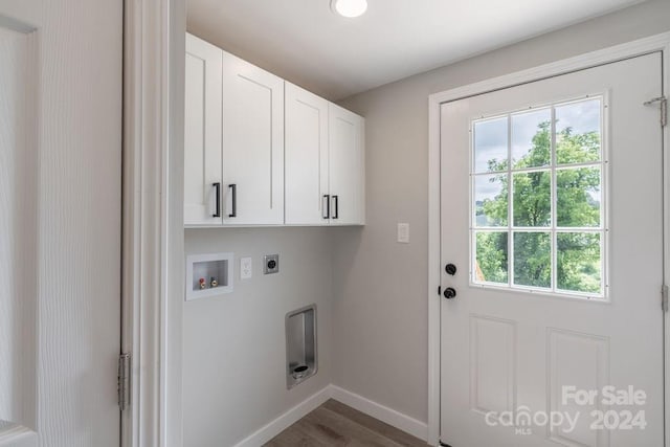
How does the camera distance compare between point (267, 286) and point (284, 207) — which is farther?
point (267, 286)

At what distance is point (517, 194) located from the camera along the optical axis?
1603 mm

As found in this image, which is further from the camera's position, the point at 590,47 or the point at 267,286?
the point at 267,286

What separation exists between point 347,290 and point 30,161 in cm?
199

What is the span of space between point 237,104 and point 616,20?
5.72 ft

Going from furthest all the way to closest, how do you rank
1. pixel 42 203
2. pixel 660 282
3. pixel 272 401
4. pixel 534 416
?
pixel 272 401 → pixel 534 416 → pixel 660 282 → pixel 42 203

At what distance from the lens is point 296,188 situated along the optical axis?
5.56 ft

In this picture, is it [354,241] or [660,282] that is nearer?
[660,282]

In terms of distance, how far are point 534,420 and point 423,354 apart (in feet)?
2.02

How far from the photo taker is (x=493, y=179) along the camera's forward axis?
5.49 feet

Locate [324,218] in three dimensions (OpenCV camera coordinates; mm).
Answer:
(-67, -32, 1860)

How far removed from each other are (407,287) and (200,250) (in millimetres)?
1268

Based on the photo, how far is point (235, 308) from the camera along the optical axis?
1761 millimetres

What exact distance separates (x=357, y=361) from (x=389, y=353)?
0.29 m

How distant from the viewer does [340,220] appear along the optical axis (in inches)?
78.4

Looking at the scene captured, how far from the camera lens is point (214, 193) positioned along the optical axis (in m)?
1.32

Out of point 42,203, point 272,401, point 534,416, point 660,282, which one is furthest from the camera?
point 272,401

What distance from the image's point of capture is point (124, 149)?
607 millimetres

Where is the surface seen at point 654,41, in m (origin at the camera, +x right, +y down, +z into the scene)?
(1.33, -0.76, 1.28)

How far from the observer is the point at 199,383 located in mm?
1587

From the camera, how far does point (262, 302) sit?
6.27ft

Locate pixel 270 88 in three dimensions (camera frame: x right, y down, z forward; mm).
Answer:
(-327, -685, 1560)

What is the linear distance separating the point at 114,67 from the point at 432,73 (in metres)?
1.76
